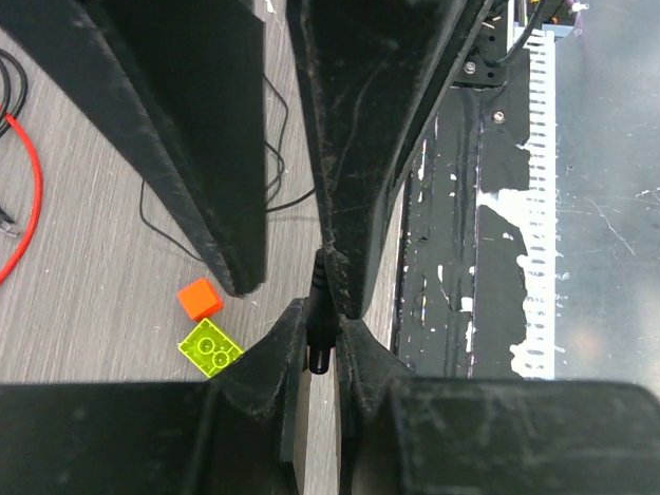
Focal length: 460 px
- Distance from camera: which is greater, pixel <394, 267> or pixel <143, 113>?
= pixel <394, 267>
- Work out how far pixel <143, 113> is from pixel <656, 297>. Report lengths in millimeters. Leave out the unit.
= 439
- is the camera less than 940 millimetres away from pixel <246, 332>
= yes
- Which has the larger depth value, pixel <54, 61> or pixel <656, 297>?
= pixel <656, 297>
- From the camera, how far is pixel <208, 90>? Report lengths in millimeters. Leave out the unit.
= 79
